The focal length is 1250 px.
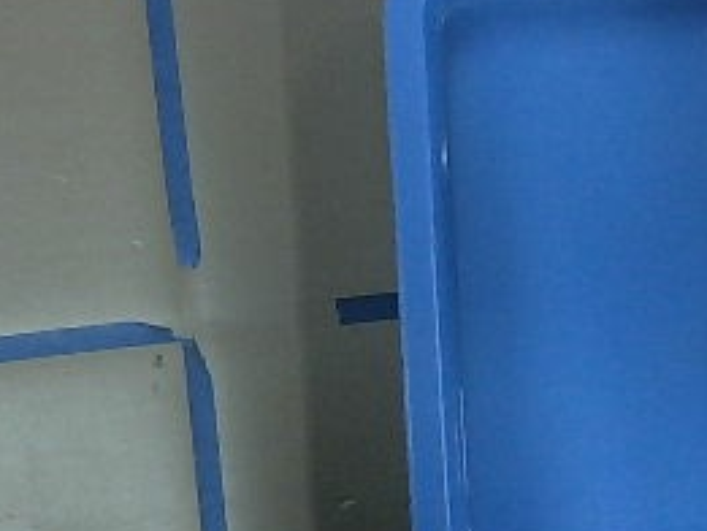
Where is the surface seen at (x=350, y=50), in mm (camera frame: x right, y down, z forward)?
(-1, -84, 488)

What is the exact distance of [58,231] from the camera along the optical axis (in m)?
0.482

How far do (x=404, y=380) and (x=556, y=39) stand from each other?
0.147 m

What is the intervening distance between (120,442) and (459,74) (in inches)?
7.65

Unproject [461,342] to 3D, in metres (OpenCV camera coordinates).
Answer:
(0.042, 0.030, 0.490)

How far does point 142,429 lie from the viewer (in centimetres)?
48.4

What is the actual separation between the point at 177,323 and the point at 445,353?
104 mm

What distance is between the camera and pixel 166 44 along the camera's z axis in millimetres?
484

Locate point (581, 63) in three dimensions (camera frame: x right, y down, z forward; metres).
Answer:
(0.088, -0.078, 0.492)

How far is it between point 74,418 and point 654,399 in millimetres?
226

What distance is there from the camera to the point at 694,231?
49.6cm

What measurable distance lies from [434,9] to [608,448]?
0.183m

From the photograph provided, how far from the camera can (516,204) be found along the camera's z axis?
0.491 metres

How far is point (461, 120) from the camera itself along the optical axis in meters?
0.489

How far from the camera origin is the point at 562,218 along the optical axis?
19.39 inches

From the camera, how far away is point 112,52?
1.583 feet

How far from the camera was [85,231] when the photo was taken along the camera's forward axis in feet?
1.583

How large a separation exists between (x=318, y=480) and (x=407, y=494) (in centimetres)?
3.5
